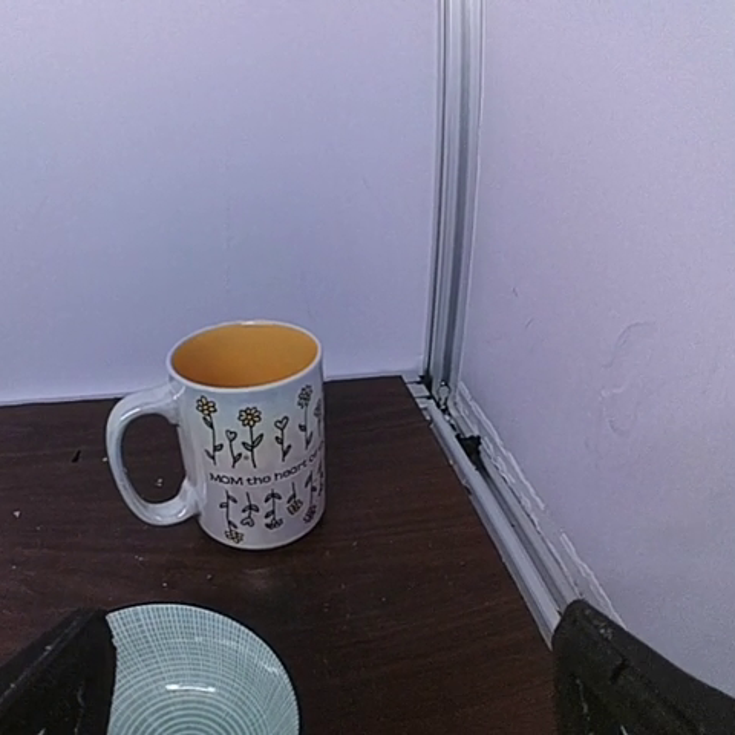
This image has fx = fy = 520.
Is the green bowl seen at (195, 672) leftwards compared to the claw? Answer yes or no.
Yes.
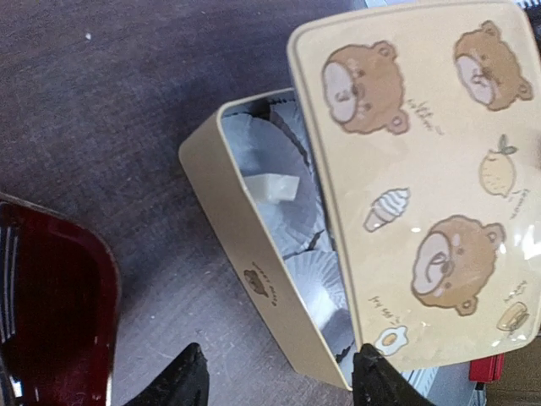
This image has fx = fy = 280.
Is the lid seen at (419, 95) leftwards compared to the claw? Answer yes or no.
No.
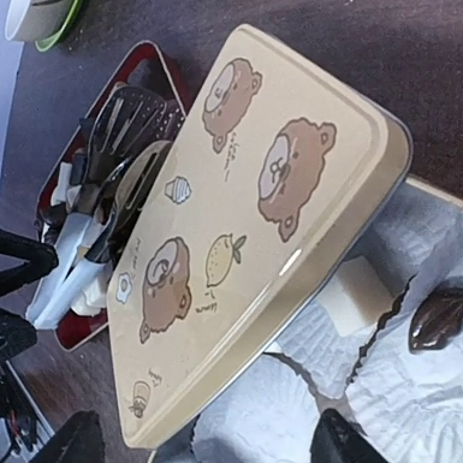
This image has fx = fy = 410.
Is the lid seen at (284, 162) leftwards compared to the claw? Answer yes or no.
No.
